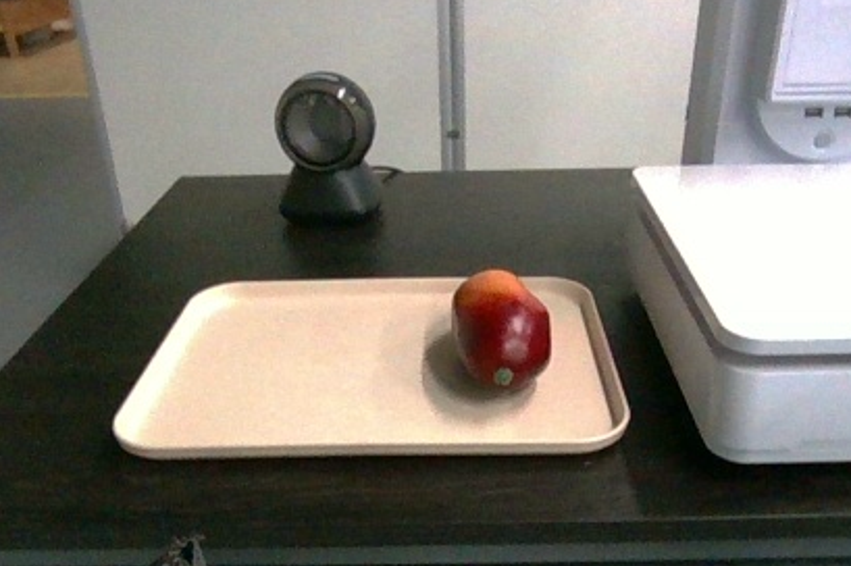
### Can I get the width of the dark red mango at (502, 327) in millimeters? A rough figure will do. Reply in plain English.
I'd estimate 61 millimeters.

### So which is further, the beige tray at (300, 379) or the black round-headed scanner at (327, 146)? Reply in plain English.
The black round-headed scanner, I'd say.

